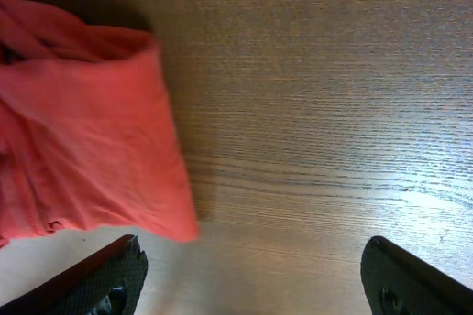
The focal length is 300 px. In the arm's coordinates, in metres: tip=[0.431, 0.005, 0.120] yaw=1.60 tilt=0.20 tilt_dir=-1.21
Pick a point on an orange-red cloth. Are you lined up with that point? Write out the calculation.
Orange-red cloth: pixel (66, 115)
Going straight down, the gripper lands at: (288, 126)
Error right in the image: about -0.129 m
Error up in the image: about 0.018 m
Image right, in the arm's axes = (cos(yaw), sin(yaw)) = (cos(1.60), sin(1.60)) = (-0.029, 1.000)
Image up, in the arm's axes = (-sin(yaw), cos(yaw)) = (-1.000, -0.029)
Move = error right * image right + error up * image up = -0.129 * (-0.029, 1.000) + 0.018 * (-1.000, -0.029) = (-0.014, -0.130) m
Target = tip + move = (0.431, 0.005) + (-0.014, -0.130) = (0.417, -0.125) m
Length of the move = sqrt((-0.014)^2 + (-0.130)^2) = 0.131 m
Lined up (within 0.02 m)? 0.131 >= 0.02, so no
